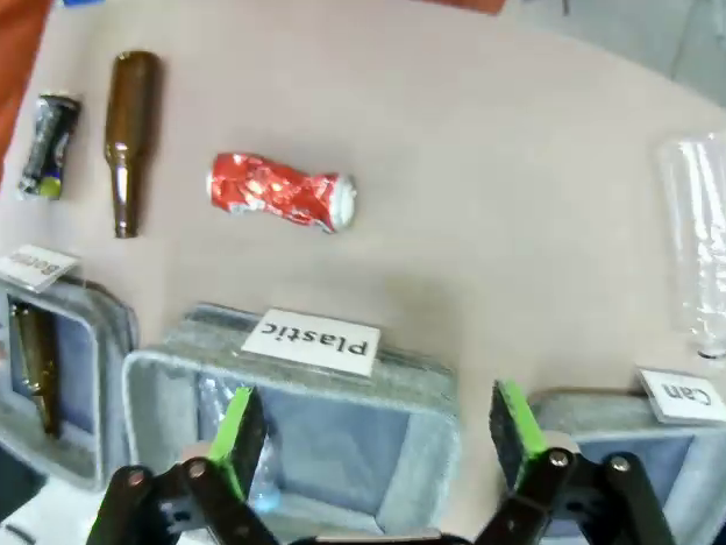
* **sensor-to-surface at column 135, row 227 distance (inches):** 15.5
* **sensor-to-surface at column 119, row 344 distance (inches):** 15.5
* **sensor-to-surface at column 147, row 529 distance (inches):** 3.0
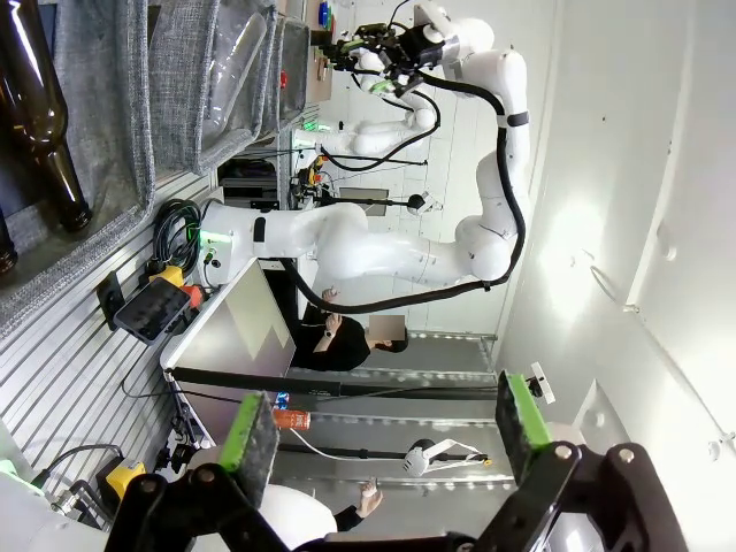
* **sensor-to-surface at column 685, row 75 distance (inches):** 57.9
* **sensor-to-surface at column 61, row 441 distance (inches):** 17.1
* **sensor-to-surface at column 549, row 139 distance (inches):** 135.2
